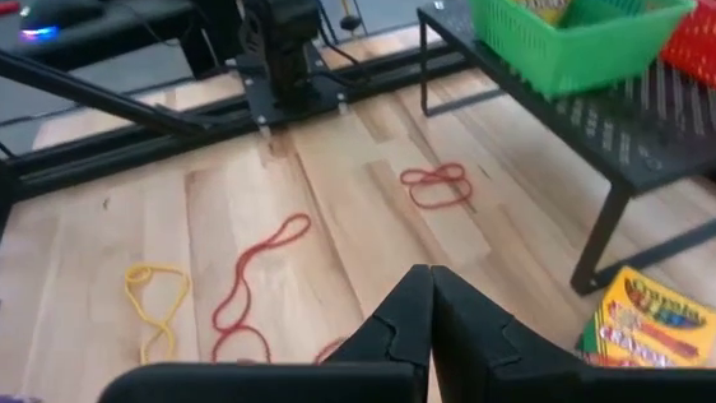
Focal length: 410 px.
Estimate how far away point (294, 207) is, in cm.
44.9
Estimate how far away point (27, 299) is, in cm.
39.0
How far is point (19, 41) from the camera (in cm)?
64.9
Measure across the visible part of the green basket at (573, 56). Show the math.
Physical size ≈ 14.6 cm
Edges: (479, 37), (668, 37)
Size in the image = 668 − 479 = 189 px
